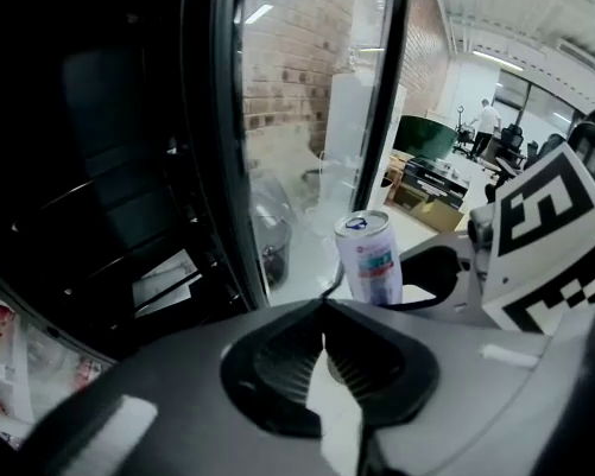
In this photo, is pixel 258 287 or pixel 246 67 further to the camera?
pixel 258 287

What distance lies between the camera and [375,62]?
24.1 centimetres

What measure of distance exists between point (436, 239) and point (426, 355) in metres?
0.151

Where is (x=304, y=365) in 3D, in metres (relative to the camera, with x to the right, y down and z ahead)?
(0.003, 0.074, 0.095)

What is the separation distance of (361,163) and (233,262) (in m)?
0.370

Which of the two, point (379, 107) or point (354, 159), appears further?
point (354, 159)

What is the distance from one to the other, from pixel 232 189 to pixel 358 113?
0.309m

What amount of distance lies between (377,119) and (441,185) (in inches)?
38.94

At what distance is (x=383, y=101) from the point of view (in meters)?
0.293

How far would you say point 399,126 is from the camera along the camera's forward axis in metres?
1.534

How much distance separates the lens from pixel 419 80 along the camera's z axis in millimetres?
1447

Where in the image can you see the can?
(367,258)

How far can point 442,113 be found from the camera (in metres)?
2.741

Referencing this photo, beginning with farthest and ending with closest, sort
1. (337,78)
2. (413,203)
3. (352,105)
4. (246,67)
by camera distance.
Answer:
(413,203), (352,105), (337,78), (246,67)

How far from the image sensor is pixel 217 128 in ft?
0.502

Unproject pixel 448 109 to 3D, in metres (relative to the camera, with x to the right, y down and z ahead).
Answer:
(3.434, -2.895, 2.635)

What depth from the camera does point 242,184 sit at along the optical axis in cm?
20.8

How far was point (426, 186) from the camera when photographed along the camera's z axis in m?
1.016
